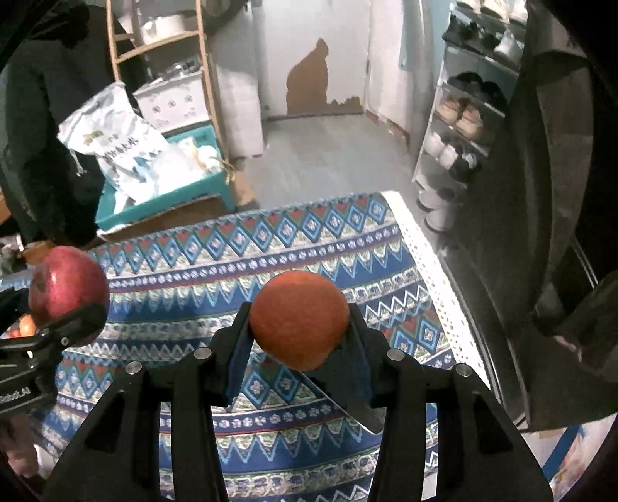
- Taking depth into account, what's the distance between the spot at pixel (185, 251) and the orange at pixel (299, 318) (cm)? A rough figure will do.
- approximately 30 cm
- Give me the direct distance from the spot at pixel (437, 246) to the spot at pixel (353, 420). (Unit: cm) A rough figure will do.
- approximately 77 cm
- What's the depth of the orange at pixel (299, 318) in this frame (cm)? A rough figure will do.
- approximately 9 cm
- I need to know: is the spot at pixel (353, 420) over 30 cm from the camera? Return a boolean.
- false
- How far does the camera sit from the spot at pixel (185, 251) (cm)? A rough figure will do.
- approximately 33 cm
